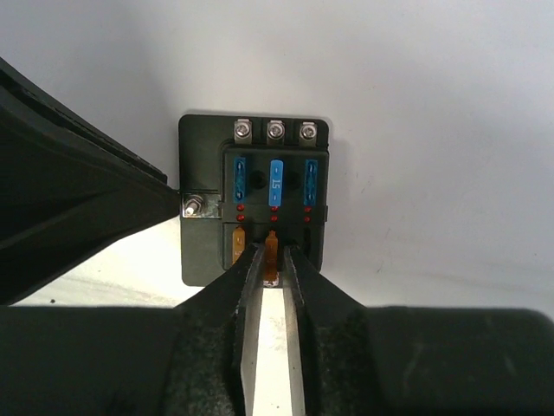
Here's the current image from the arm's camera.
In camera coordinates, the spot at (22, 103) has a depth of nine centimetres.
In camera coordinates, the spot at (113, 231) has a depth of thirteen centimetres.
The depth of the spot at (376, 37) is fifteen centimetres.
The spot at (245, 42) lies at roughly fifteen centimetres from the camera.
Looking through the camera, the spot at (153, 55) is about fifteen centimetres away.
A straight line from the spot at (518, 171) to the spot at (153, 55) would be nineteen centimetres long.
